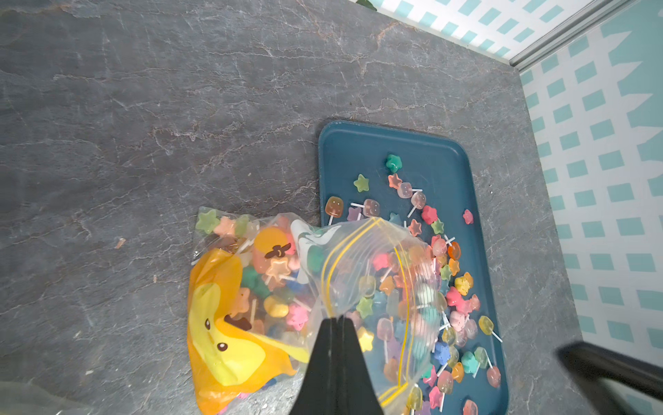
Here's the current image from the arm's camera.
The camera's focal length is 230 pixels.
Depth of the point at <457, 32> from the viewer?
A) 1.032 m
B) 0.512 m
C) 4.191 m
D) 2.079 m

B

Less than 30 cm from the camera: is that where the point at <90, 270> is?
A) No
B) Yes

B

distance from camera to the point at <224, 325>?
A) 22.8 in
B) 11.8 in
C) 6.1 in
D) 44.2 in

C

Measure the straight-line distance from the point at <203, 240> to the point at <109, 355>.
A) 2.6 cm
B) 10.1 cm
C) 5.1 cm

B

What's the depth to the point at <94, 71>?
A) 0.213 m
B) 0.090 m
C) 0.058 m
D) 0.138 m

A

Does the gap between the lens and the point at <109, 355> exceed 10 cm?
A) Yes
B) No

A

